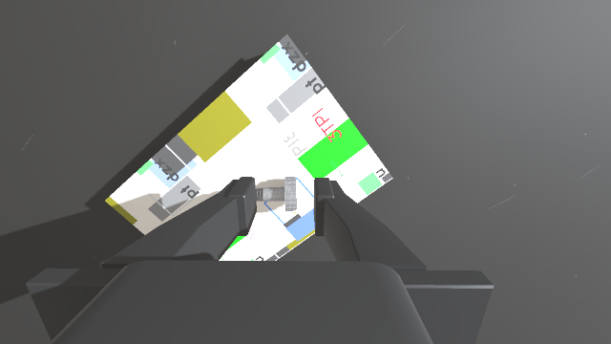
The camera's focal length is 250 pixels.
<question>What's the fingertip-to-target distance if the target is the book? Round it.</question>
<answer>Estimated at 0.06 m.</answer>
<question>What's the fingertip-to-target distance if the target is the bolt? Round it.</question>
<answer>Estimated at 0.04 m.</answer>
<question>What's the fingertip-to-target distance if the target is the spot at [52, 69]? Round it.</question>
<answer>Estimated at 0.20 m.</answer>
